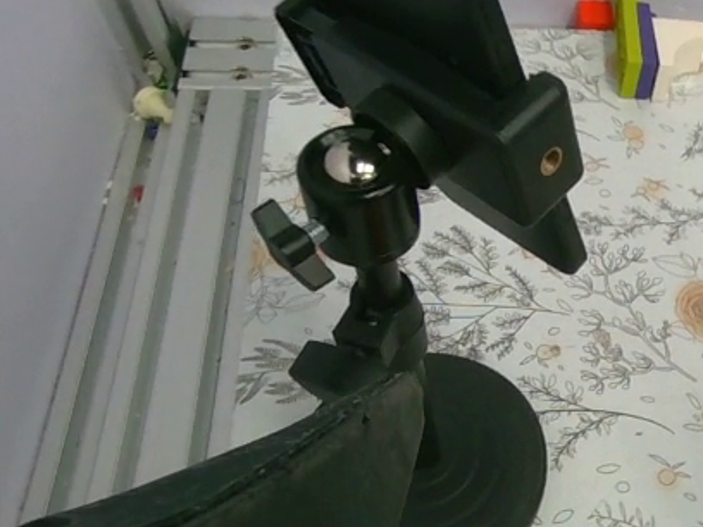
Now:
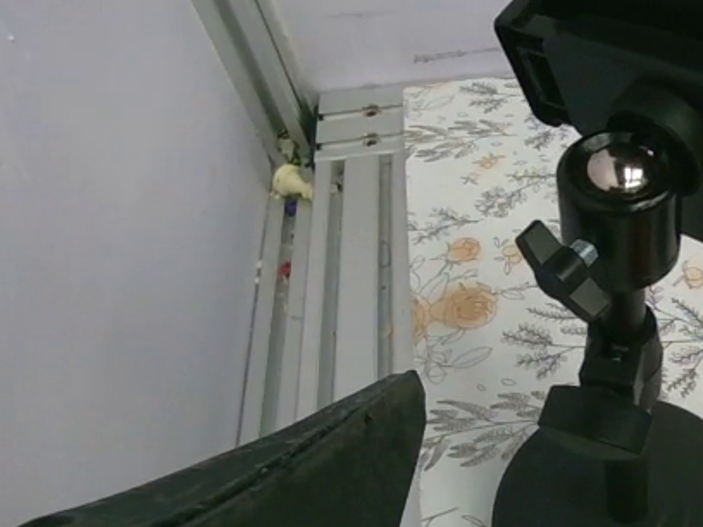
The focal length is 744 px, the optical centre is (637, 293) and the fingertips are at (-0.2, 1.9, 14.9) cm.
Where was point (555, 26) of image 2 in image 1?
[329, 23]
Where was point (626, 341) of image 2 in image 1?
[380, 308]
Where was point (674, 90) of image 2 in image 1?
[407, 100]
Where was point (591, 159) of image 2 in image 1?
[329, 151]
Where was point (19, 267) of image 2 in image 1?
out of view
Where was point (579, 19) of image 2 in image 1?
[346, 22]
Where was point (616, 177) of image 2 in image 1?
[349, 169]
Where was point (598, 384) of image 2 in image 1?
[349, 344]
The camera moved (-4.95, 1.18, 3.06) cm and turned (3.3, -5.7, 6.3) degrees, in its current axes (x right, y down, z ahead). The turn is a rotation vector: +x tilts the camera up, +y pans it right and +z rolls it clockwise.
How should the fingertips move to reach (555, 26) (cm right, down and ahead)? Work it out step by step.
Same point in image 1: (329, 23)
Lens distortion: small
Without the rotation = (329, 23) rotated by (-3.3, 5.7, -6.3) degrees = (393, 109)
Disparity in x = 393 - 555 = -162 px
Pixels from centre = 393 - 637 = -244 px
Depth = (focal length * move right - pixels from centre * move ahead) / disparity = (744 * (-4.95) - (-244) * 3.06) / (-162) = (-3682.8 - (-746.64)) / (-162) = -2936.16 / (-162) = 18.1 cm
Right of the camera = (x - centre x) * depth / focal length = (555 - 637) * 18.1 / 744 = -2.0 cm
Down from the camera = (y - centre y) * depth / focal length = (26 - 293) * 18.1 / 744 = -6.5 cm
From the fingertips = (right, down, depth) - fingertips = (-2.0, -6.5, 18.1) - (-0.2, 1.9, 14.9) = (-1.8, -8.4, 3.2) cm
Between the fingers? no
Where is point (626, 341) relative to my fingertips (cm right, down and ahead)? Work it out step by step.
Same point in image 1: (380, 308)
Lens distortion: small
Without the rotation = (380, 308) rotated by (-3.3, 5.7, -6.3) degrees = (465, 373)
Disparity in x = 465 - 626 = -161 px
Pixels from centre = 465 - 637 = -172 px
Depth = (focal length * move right - pixels from centre * move ahead) / disparity = (744 * (-4.95) - (-172) * 3.06) / (-161) = (-3682.8 - (-526.32)) / (-161) = -3156.48 / (-161) = 19.6 cm
Right of the camera = (x - centre x) * depth / focal length = (626 - 637) * 19.6 / 744 = -0.3 cm
Down from the camera = (y - centre y) * depth / focal length = (341 - 293) * 19.6 / 744 = 1.3 cm
From the fingertips = (right, down, depth) - fingertips = (-0.3, 1.3, 19.6) - (-0.2, 1.9, 14.9) = (-0.1, -0.6, 4.7) cm
Between the fingers? no
